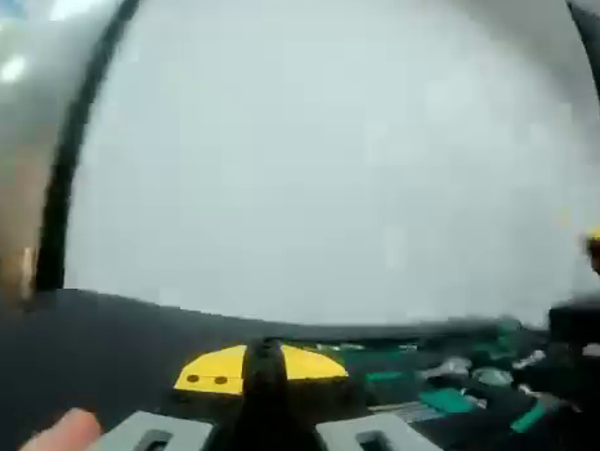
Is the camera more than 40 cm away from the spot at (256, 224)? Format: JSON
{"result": true}
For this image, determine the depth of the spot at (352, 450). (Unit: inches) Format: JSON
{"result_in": 1.8}
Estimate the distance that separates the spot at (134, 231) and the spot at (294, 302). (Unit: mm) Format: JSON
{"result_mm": 399}
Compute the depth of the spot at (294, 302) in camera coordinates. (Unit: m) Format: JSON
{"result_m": 0.603}
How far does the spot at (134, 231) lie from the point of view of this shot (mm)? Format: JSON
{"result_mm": 532}
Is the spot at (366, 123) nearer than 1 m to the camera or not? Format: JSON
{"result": true}
